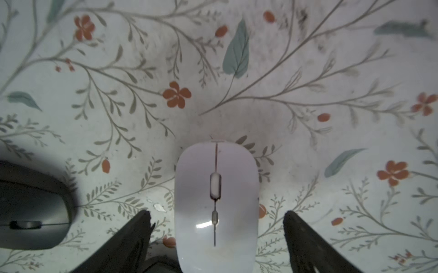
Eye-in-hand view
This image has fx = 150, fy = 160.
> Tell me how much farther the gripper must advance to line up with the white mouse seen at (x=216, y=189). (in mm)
Roughly 8 mm.
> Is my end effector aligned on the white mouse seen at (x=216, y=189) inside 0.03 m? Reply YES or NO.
YES
